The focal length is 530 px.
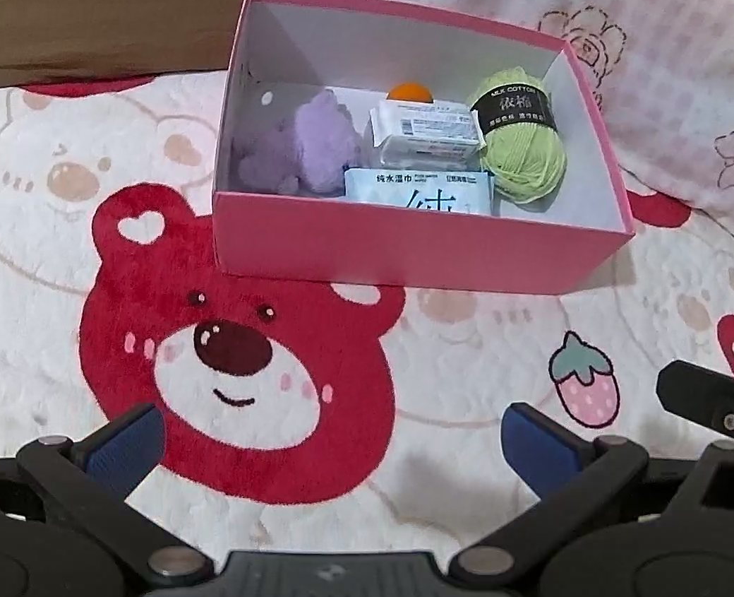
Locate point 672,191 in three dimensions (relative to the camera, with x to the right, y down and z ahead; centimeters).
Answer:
(33.3, -11.3, 49.4)

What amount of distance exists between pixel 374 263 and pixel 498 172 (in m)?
0.142

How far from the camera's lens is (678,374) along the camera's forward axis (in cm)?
16.0

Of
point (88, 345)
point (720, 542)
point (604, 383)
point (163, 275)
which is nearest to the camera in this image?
point (720, 542)

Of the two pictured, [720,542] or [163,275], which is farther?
[163,275]

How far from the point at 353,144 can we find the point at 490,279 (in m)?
0.148

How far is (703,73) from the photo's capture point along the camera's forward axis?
0.414 m

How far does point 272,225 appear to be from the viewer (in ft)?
1.012

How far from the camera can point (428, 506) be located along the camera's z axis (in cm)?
33.1

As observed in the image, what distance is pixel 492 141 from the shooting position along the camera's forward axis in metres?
0.411

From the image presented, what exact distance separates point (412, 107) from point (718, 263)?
1.222 ft

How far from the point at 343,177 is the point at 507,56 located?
0.194 m

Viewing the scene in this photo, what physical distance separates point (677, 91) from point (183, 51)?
1.561ft

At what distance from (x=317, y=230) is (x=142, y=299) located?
0.140 m

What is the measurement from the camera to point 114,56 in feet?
1.302

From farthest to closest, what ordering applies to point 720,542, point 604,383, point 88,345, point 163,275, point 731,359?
point 731,359, point 604,383, point 163,275, point 88,345, point 720,542

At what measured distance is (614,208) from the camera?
0.354 m

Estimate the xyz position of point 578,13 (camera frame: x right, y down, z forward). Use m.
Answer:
(0.201, -0.260, 0.409)

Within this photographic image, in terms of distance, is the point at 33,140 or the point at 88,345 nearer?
the point at 88,345

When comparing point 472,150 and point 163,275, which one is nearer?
point 163,275

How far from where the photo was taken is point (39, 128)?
38.6 centimetres

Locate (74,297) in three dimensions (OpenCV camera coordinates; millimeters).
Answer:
(-211, 0, 340)

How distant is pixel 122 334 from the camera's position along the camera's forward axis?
33.6 cm
